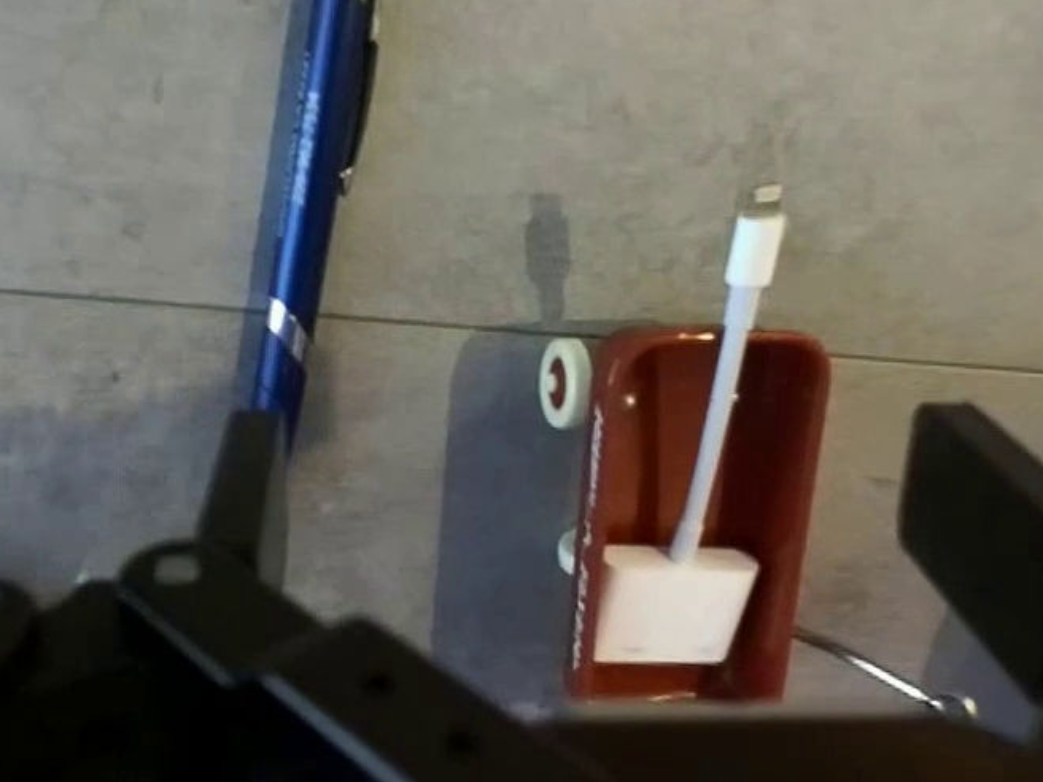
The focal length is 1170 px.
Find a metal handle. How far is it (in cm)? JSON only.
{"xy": [889, 679], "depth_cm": 32.8}
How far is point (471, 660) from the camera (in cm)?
29.8
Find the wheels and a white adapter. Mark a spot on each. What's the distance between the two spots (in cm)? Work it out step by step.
Wheels: pixel (566, 382), depth ~ 26.0 cm
White adapter: pixel (676, 606), depth ~ 25.4 cm
Offset across the image ~ 5.4 cm
Depth offset = 26.0 - 25.4 = 0.6 cm
Total distance = sqrt(offset across the image**2 + depth offset**2) = sqrt(5.4**2 + 0.6**2) = 5.4 cm
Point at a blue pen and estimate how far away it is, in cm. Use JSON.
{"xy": [310, 139], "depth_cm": 23.8}
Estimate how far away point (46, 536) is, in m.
0.262
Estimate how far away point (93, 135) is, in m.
0.237
